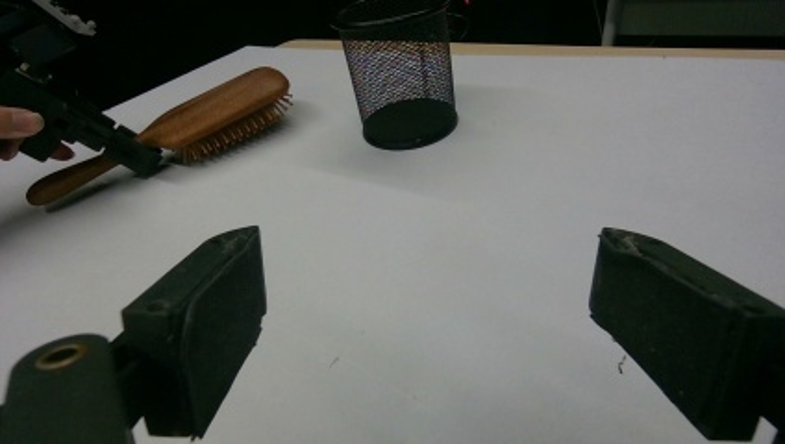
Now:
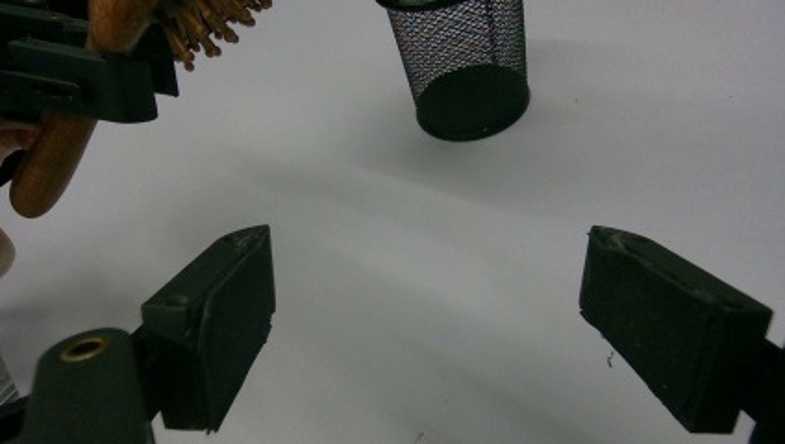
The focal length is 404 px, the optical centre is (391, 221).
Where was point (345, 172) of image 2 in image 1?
[297, 174]
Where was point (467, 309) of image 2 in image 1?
[392, 266]
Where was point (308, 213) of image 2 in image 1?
[259, 203]
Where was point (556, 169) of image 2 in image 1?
[475, 168]
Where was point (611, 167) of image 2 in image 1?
[519, 167]
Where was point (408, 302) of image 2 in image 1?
[341, 263]
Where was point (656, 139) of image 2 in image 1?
[554, 149]
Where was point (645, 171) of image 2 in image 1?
[544, 169]
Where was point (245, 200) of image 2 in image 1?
[200, 195]
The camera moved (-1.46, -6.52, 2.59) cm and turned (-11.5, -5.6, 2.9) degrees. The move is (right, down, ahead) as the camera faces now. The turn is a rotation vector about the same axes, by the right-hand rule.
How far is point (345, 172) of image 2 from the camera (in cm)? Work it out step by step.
Match in image 1: (297, 174)
Lens distortion: small
Corrected for the turn = (297, 174) rotated by (11.5, 5.6, -2.9) degrees = (330, 94)
Shift in y = 94 − 172 = -78 px
Pixels from centre = 94 − 221 = -127 px
Depth = (focal length × move down − pixels from centre × move ahead) ÷ shift = (404 × (-6.52) − (-127) × 2.59) ÷ (-78) = (-2634.08 − (-328.93)) ÷ (-78) = -2305.15 ÷ (-78) = 29.6 cm
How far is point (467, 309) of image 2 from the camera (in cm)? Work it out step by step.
Match in image 1: (392, 266)
Lens distortion: small
Corrected for the turn = (392, 266) rotated by (11.5, 5.6, -2.9) degrees = (432, 184)
Shift in y = 184 − 309 = -125 px
Pixels from centre = 184 − 221 = -37 px
Depth = (focal length × move down − pixels from centre × move ahead) ÷ shift = (404 × (-6.52) − (-37) × 2.59) ÷ (-125) = (-2634.08 − (-95.83)) ÷ (-125) = -2538.25 ÷ (-125) = 20.3 cm
